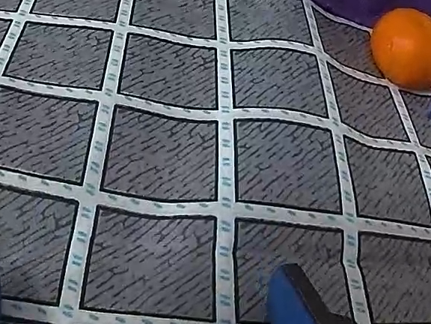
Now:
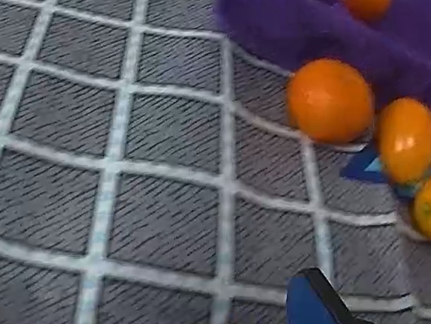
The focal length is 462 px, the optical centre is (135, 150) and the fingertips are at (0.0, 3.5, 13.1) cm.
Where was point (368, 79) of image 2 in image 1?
out of view
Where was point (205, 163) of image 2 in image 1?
[312, 107]
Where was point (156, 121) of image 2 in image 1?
[258, 72]
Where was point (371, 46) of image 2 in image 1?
out of view
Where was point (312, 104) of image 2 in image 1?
[396, 50]
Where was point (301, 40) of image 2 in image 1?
out of view
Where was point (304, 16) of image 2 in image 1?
out of view
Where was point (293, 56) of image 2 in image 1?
[366, 12]
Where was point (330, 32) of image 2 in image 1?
out of view
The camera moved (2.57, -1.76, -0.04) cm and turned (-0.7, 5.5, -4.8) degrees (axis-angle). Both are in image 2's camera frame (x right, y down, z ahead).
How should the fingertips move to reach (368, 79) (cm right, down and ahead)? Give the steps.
Match in image 1: out of view, so can't triangulate
Depth by eye ≈ 20.4 cm
Right of the camera ≈ 11.4 cm
Down from the camera ≈ -3.5 cm
Offset = (right, down, depth) - fingertips = (11.4, -3.5, 20.4) - (0.0, 3.5, 13.1) = (11.4, -7.0, 7.3) cm
If I closed now, would that point be between the fingertips? no
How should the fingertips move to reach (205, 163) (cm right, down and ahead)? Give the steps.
Match in image 1: (312, 107)
Lens distortion: too large to triangulate
Depth by eye ≈ 17.1 cm
Right of the camera = (x - centre x) * depth / focal length = (205 - 135) * 17.1 / 462 = 2.6 cm
Down from the camera = (y - centre y) * depth / focal length = (163 - 150) * 17.1 / 462 = 0.5 cm
Offset = (right, down, depth) - fingertips = (2.6, 0.5, 17.1) - (0.0, 3.5, 13.1) = (2.6, -3.0, 4.0) cm
If I closed now, would that point be between the fingertips? no
